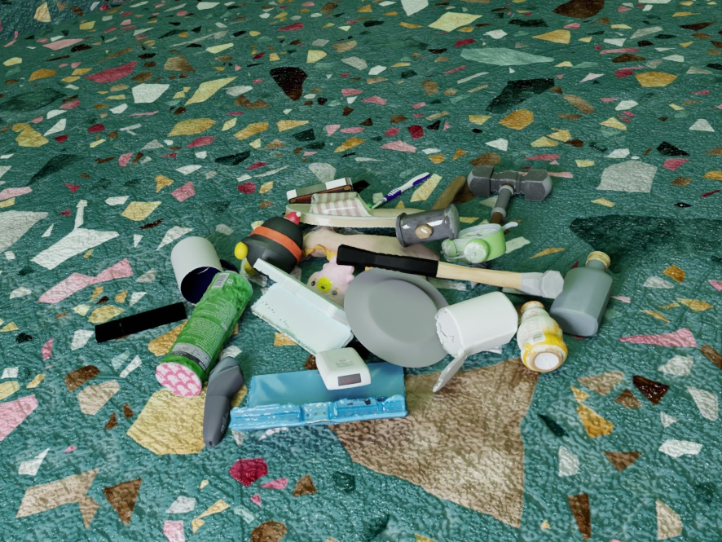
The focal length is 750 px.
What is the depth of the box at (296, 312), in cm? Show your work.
Edges: (254, 267), (353, 335)
Actual size ≈ 18.7 cm
Size in pixels = sqrt((353 - 254)^2 + (335 - 267)^2) = 120 px
Depth = focal length * actual size / size in pixels = 750 * 18.7 / 120 = 116.9 cm
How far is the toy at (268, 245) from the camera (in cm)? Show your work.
Edges: (235, 247), (302, 247)
Actual size ≈ 11.6 cm
Size in pixels = 302 - 235 = 67 px
Depth = focal length * actual size / size in pixels = 750 * 11.6 / 67 = 129.9 cm
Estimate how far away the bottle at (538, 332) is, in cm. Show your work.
Edges: (529, 301), (549, 371)
Actual size ≈ 10.4 cm
Size in pixels = sqrt((549 - 529)^2 + (371 - 301)^2) = 73 px
Depth = focal length * actual size / size in pixels = 750 * 10.4 / 73 = 106.8 cm
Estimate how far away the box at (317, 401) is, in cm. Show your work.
Edges: (231, 409), (404, 393)
Actual size ≈ 23.9 cm
Size in pixels = sqrt((404 - 231)^2 + (409 - 393)^2) = 174 px
Depth = focal length * actual size / size in pixels = 750 * 23.9 / 174 = 103.0 cm
